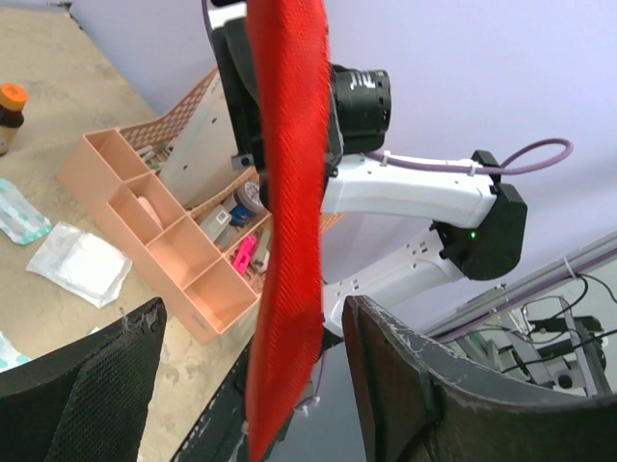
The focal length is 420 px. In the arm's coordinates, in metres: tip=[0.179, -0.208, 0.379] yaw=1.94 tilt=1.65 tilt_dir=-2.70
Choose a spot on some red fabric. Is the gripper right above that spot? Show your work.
Red fabric: pixel (287, 34)
Where the gripper would land: below the image
Error right in the image ≈ -0.050 m
Error up in the image ≈ 0.025 m
Image right, in the arm's axes = (cos(yaw), sin(yaw)) = (cos(1.94), sin(1.94)) = (-0.361, 0.933)
Image up, in the arm's axes = (-sin(yaw), cos(yaw)) = (-0.933, -0.361)
Move = error right * image right + error up * image up = -0.050 * (-0.361, 0.933) + 0.025 * (-0.933, -0.361) = (-0.005, -0.056) m
Goal = tip + move = (0.179, -0.208) + (-0.005, -0.056) = (0.174, -0.264) m
Length of the move = sqrt((-0.005)^2 + (-0.056)^2) = 0.056 m
Lined up (within 0.02 m)? 0.056 >= 0.02, so no
